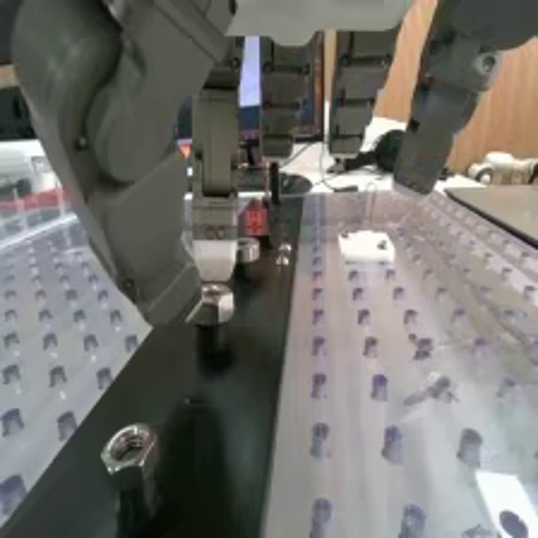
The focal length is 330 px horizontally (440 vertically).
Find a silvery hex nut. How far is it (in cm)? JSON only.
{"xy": [130, 457], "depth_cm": 8.4}
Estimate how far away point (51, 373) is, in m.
0.155
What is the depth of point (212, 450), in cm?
10.3
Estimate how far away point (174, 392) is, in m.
0.126
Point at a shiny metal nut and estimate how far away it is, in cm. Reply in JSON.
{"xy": [248, 248], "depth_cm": 20.8}
